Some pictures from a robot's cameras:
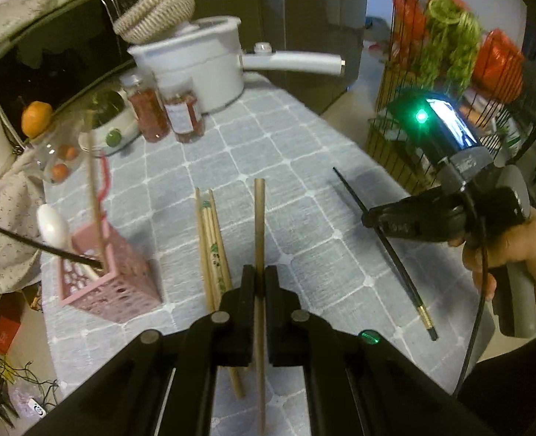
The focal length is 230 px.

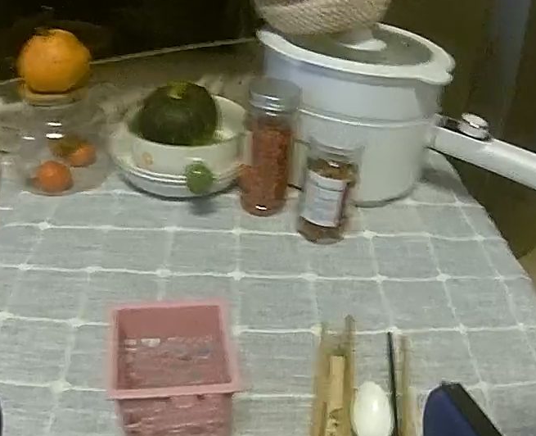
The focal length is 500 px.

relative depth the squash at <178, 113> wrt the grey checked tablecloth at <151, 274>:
89 millimetres
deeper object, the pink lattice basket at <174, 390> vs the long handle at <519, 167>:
The long handle
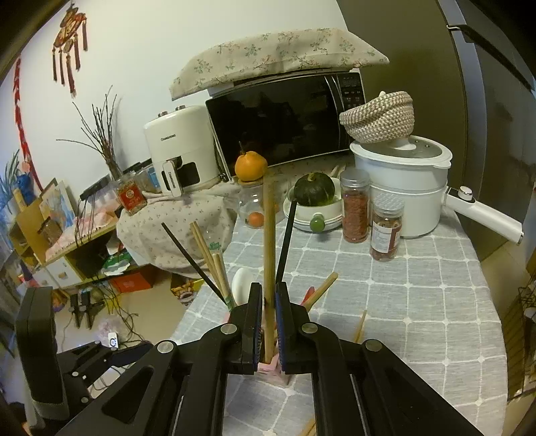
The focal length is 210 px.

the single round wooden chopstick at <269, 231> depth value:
138 millimetres
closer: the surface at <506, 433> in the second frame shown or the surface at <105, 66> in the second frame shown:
The surface at <506, 433> in the second frame shown
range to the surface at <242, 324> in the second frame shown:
441 millimetres
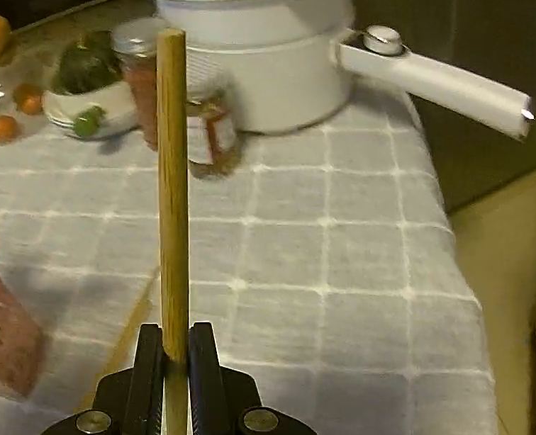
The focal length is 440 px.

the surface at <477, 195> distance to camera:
815 millimetres
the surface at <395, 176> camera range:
432 millimetres
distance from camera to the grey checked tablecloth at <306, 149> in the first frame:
351 millimetres
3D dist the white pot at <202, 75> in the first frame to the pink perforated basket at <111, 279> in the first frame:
358 millimetres
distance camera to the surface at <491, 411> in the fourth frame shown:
268 millimetres
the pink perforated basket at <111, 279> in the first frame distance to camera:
145 millimetres
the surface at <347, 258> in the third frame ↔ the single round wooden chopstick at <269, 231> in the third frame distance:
299 millimetres
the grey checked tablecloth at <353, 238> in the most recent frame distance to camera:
386 millimetres
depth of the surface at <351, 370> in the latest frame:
304 millimetres
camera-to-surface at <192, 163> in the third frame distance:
594 millimetres
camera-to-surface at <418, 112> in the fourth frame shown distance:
587 millimetres
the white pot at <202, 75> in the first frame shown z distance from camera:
336 millimetres
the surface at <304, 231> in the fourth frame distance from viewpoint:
396 millimetres
